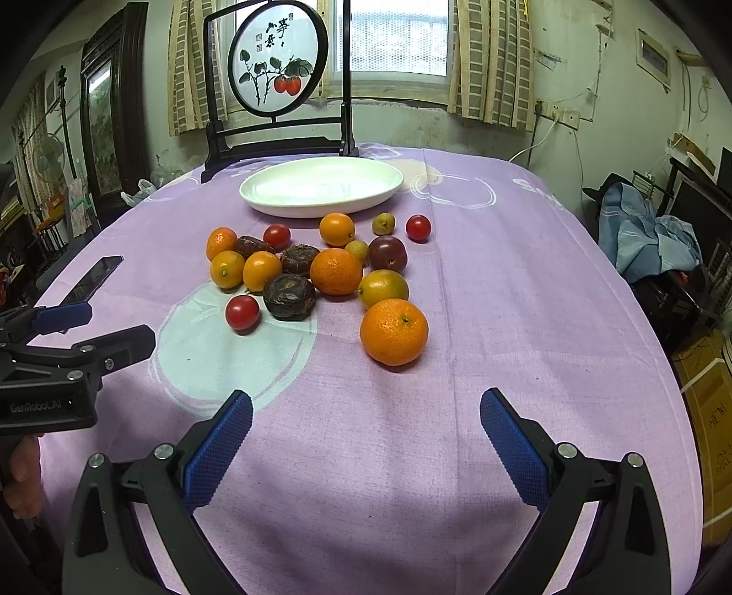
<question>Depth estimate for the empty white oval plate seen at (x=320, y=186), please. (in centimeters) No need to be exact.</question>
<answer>44 centimeters</answer>
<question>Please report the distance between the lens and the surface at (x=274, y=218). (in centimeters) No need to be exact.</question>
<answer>36 centimeters</answer>
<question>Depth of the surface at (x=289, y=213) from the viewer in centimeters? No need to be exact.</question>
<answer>32 centimeters</answer>
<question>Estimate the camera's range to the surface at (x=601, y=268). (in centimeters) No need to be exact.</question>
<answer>29 centimeters</answer>
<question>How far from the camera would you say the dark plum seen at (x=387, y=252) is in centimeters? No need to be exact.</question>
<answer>25 centimeters</answer>
